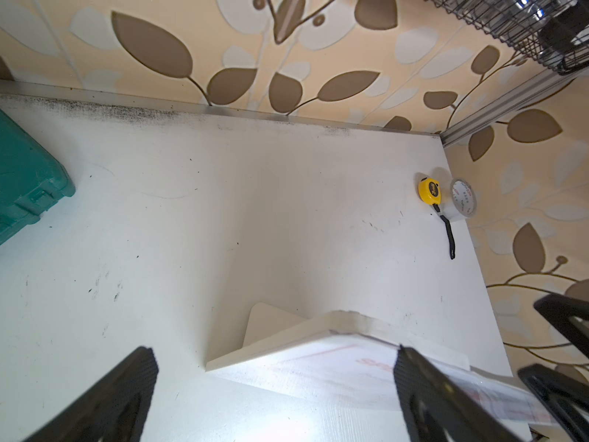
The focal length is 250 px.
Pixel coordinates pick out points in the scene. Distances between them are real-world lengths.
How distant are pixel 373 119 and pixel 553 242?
480 mm

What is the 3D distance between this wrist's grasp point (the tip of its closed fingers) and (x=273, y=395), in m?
0.338

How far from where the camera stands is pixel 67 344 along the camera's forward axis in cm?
27.8

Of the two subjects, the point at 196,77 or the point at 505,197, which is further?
the point at 505,197

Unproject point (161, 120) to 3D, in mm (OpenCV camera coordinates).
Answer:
(-222, -157, 394)

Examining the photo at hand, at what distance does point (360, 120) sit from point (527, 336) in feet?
2.105

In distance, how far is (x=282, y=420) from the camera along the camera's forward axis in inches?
14.43

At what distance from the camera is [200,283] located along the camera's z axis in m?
0.362

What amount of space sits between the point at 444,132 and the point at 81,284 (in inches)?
35.64

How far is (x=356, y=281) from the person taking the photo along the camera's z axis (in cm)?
48.7

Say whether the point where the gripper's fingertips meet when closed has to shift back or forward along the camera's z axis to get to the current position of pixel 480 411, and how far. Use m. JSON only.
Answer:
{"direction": "back", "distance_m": 0.027}

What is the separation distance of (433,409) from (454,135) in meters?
0.836

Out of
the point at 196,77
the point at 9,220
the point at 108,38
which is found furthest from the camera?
the point at 196,77

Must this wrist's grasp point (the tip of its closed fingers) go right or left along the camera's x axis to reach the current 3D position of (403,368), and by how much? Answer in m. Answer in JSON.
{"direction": "right", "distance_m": 0.046}

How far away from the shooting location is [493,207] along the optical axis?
69.7cm

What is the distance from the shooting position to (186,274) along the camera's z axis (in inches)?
13.98

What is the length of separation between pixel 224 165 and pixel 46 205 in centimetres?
24.2

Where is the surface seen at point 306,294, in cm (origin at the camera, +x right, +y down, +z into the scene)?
(1.9, 12.0, 43.3)

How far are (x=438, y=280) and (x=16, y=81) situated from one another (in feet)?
2.736

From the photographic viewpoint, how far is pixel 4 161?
0.248 m

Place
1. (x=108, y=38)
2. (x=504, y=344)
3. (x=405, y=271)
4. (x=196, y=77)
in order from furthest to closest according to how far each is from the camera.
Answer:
(x=504, y=344) > (x=405, y=271) > (x=196, y=77) > (x=108, y=38)

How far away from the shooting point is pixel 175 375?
0.320 metres

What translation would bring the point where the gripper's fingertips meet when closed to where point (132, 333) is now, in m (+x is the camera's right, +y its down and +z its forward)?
(-0.207, 0.089, 0.215)

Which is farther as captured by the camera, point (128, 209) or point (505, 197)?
point (505, 197)

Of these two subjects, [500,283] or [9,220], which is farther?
[500,283]

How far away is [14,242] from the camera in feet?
0.908

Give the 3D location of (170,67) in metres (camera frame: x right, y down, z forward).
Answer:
(-0.193, -0.221, 0.366)
